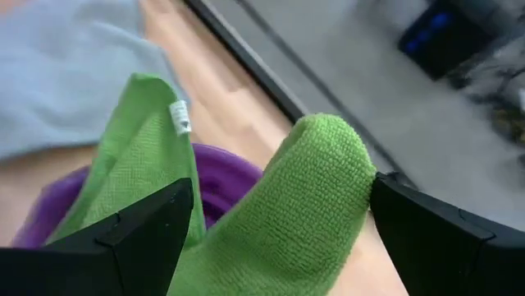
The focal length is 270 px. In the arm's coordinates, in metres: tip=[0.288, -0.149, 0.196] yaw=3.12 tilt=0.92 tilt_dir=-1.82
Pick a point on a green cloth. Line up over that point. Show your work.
Green cloth: at (316, 178)
Where the gripper would land: (286, 192)
Gap right in the image ≈ 0.007 m
Gap up in the image ≈ 0.001 m
Image right, in the arm's axes = (cos(yaw), sin(yaw)) = (cos(3.12), sin(3.12)) = (-1.000, 0.022)
Image up, in the arm's axes = (-sin(yaw), cos(yaw)) = (-0.022, -1.000)
Move = gap right × image right + gap up × image up = 0.007 × (-1.000, 0.022) + 0.001 × (-0.022, -1.000) = (-0.007, -0.001) m
New position = tip + move = (0.288, -0.149) + (-0.007, -0.001) = (0.281, -0.150) m
Distance to move = √((-0.007)² + (-0.001)²) = 0.007 m
Already lined up (within 0.02 m)? 0.007 < 0.02, so yes
